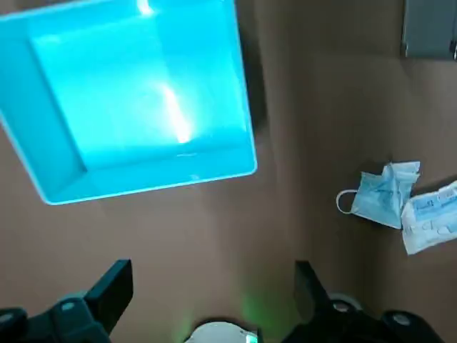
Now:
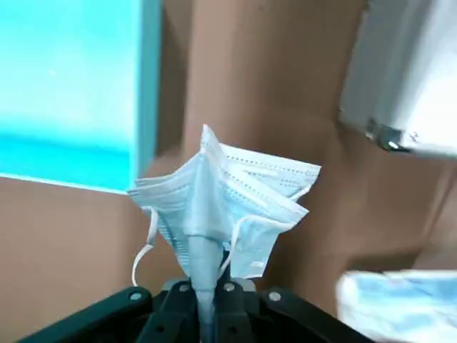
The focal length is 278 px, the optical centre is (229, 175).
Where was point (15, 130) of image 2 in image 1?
[123, 156]
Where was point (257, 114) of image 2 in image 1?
[326, 77]
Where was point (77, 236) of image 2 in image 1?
[191, 231]
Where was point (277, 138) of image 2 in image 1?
[348, 92]
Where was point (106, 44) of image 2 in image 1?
[185, 58]
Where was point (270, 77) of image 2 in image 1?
[331, 40]
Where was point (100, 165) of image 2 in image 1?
[206, 161]
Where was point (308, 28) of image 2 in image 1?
out of view
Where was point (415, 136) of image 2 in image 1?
out of view
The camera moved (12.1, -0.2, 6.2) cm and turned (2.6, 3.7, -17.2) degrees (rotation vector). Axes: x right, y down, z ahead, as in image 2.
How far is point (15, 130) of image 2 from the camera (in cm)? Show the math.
Same point in image 1: (123, 156)
Lens distortion: small
With the camera's turn undone = (123, 156) rotated by (-2.6, -3.7, 17.2) degrees = (112, 134)
Shift in x = 112 - 15 = 97 px
Pixels from centre = 112 - 229 = -117 px
Depth = (focal length * move right - pixels from centre * move ahead) / shift = (278 * 12.1 - (-117) * 6.2) / 97 = (3363.8 - (-725.4)) / 97 = 4089.2 / 97 = 42.2 cm
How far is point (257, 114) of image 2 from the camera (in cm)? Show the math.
Same point in image 1: (326, 77)
Lens distortion: small
With the camera's turn undone = (326, 77) rotated by (-2.6, -3.7, 17.2) degrees = (327, 122)
Shift in x = 327 - 257 = 70 px
Pixels from centre = 327 - 229 = 98 px
Depth = (focal length * move right - pixels from centre * move ahead) / shift = (278 * 12.1 - 98 * 6.2) / 70 = (3363.8 - 607.6) / 70 = 2756.2 / 70 = 39.4 cm
